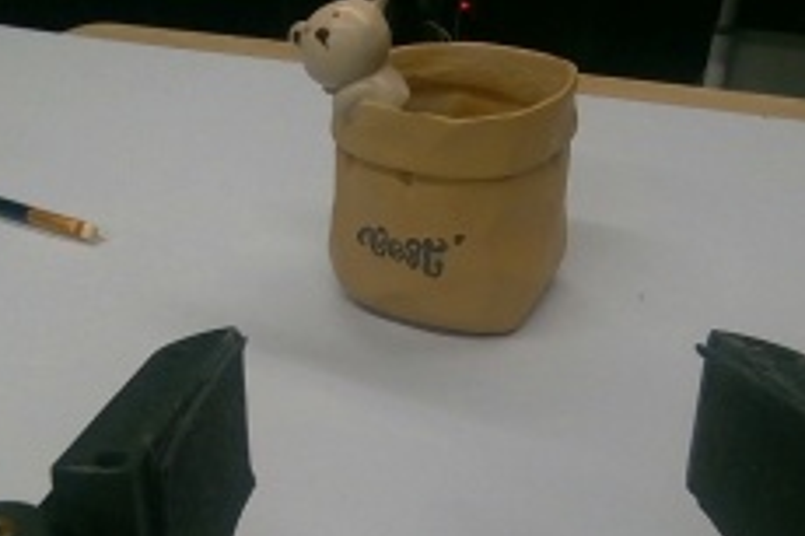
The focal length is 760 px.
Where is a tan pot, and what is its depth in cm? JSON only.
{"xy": [453, 162], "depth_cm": 21.9}
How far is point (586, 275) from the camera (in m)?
0.287
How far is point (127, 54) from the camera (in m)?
0.547
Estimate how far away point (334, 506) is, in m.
0.205
